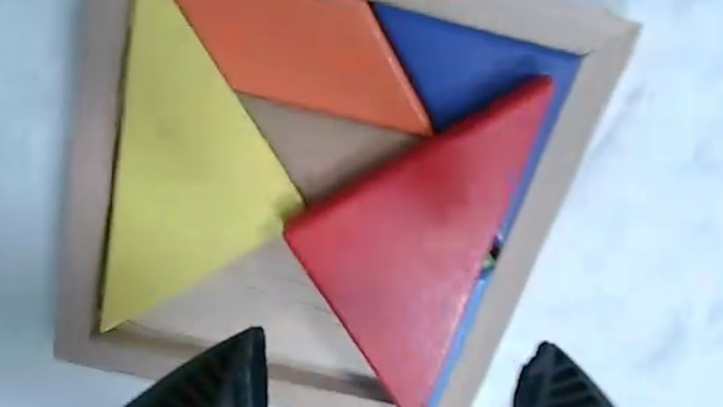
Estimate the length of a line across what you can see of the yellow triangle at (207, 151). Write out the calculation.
Physical size ≈ 3.9 cm
Opposite edges: (119, 141), (277, 159)
Apparent size = √((277 − 119)² + (159 − 141)²) = 159 px
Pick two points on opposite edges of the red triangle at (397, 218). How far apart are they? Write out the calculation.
Physical size ≈ 4.3 cm
Opposite edges: (333, 193), (487, 255)
Apparent size = √((487 − 333)² + (255 − 193)²) = 166 px
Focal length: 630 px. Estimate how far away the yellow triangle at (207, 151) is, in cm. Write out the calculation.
Depth = focal length × physical size / apparent size = 630 × 3.9 / 159 = 15.5 cm
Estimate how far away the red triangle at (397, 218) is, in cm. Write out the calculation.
Depth = focal length × physical size / apparent size = 630 × 4.3 / 166 = 16.3 cm
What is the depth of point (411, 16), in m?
0.14
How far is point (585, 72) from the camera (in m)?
0.15
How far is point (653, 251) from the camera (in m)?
0.17
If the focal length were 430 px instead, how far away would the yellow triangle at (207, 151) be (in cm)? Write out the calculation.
Depth = focal length × physical size / apparent size = 430 × 3.9 / 159 = 10.5 cm
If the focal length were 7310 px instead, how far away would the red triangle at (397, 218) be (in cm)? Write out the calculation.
Depth = focal length × physical size / apparent size = 7310 × 4.3 / 166 = 189.4 cm
